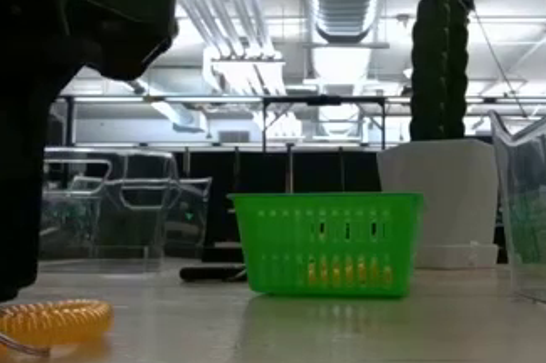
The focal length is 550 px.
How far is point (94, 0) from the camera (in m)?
0.208
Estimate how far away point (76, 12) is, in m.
0.214
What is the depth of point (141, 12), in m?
0.216
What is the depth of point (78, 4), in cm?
20.9
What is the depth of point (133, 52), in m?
0.240
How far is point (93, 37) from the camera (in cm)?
17.5
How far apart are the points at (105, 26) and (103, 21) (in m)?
0.003
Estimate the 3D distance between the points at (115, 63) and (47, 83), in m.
0.077
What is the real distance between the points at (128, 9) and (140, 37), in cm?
2.0
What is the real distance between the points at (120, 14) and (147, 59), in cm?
3.0
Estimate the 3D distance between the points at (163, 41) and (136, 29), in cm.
1.2
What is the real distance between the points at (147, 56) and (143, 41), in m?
0.010
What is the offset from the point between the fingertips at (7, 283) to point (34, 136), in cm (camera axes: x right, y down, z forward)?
1.2, -4.7, -0.6
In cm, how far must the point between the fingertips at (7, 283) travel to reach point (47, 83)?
6.6
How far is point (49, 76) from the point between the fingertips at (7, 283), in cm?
6.8
